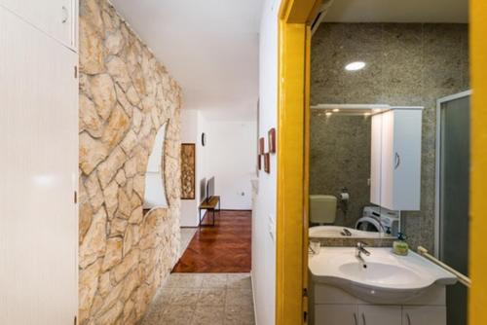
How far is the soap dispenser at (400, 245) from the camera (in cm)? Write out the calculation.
Edge pixels: (400, 232), (400, 255)
Physical span ≈ 16.0 cm
Span in the image = 255 − 232 = 23 px
Focal length ≈ 240 px
Depth = focal length × physical span ÷ span in the image = 240 × 16.0 ÷ 23 = 167.0 cm
